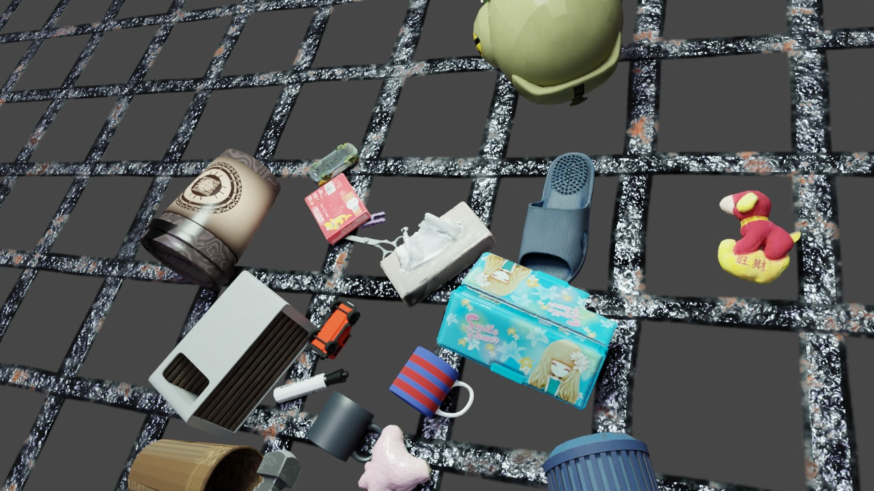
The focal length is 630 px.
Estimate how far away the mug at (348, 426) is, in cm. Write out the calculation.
Opposite edges: (313, 423), (370, 459)
Real size: about 10.0 cm
Size in pixels = sqrt((370 - 313)^2 + (459 - 423)^2) = 67 px
Distance from the camera = focal length * real size / size in pixels = 630 * 10.0 / 67 = 94.0 cm
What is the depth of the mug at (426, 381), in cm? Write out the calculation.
Opposite edges: (403, 365), (467, 411)
Real size: about 11.4 cm
Size in pixels = sqrt((467 - 403)^2 + (411 - 365)^2) = 79 px
Distance from the camera = focal length * real size / size in pixels = 630 * 11.4 / 79 = 90.9 cm
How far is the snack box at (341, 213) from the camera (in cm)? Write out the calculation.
Opposite edges: (321, 185), (352, 231)
Real size: about 10.2 cm
Size in pixels = sqrt((352 - 321)^2 + (231 - 185)^2) = 55 px
Distance from the camera = focal length * real size / size in pixels = 630 * 10.2 / 55 = 116.8 cm
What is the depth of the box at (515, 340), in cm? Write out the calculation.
Opposite edges: (450, 294), (604, 359)
Real size: about 23.5 cm
Size in pixels = sqrt((604 - 450)^2 + (359 - 294)^2) = 167 px
Distance from the camera = focal length * real size / size in pixels = 630 * 23.5 / 167 = 88.7 cm
